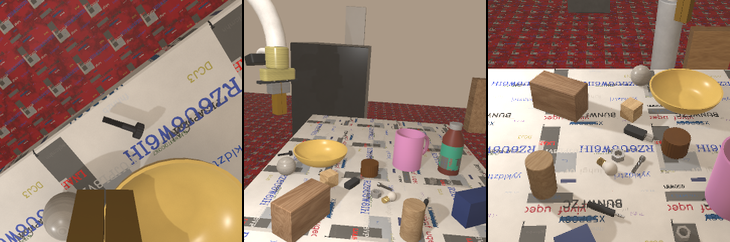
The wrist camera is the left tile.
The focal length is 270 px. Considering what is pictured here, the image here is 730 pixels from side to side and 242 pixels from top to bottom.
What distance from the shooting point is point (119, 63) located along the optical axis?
105.0 centimetres

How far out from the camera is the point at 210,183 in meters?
0.254

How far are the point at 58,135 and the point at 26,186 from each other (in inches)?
2.47

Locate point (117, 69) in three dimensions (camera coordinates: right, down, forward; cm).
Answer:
(-1.2, -20.6, 105.6)

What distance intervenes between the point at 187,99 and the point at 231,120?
0.046 meters

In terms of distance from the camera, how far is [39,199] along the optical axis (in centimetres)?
26.4

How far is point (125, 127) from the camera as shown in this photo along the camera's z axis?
23.4 centimetres

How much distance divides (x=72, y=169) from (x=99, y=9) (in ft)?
2.842

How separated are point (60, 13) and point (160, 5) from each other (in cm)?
36.9

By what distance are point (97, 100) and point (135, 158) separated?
6.5cm

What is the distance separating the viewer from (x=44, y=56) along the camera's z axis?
1029 mm

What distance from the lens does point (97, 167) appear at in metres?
0.256

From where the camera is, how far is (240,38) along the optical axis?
0.226m

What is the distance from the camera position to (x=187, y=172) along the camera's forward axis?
0.832ft

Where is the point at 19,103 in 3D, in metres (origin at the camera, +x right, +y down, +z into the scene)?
(-0.413, -0.070, 1.080)

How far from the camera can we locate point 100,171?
0.845 feet

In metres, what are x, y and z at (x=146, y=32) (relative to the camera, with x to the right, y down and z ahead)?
(0.098, -0.336, 1.021)
